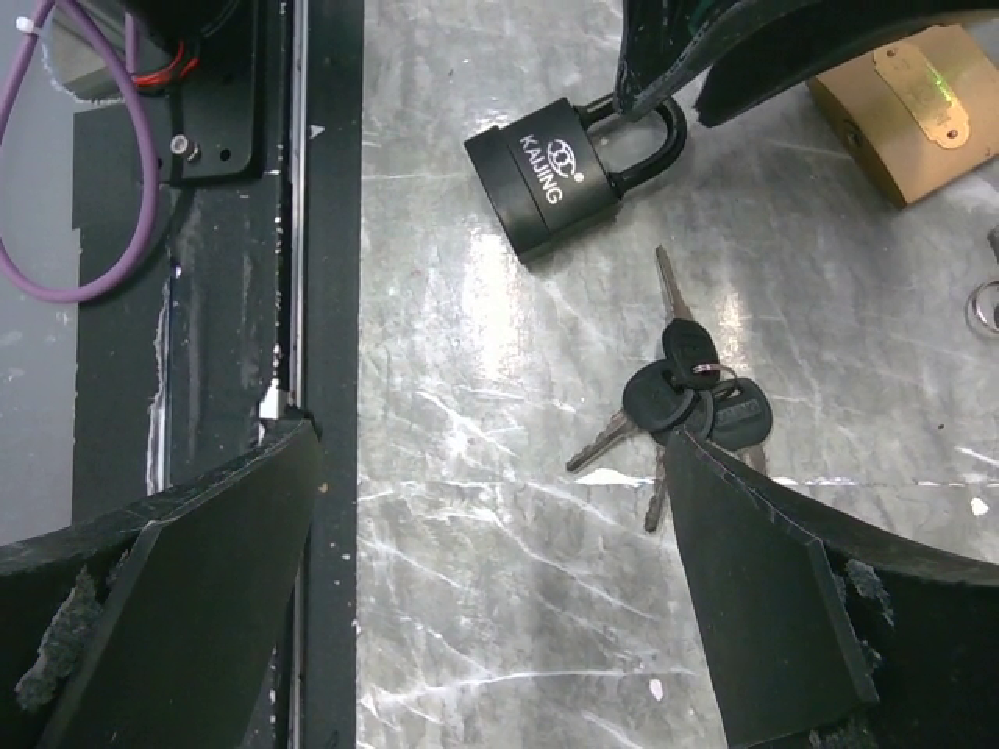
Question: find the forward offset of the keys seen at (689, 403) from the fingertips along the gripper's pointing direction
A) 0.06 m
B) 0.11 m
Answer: A

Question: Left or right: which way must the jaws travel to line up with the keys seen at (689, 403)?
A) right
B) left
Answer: A

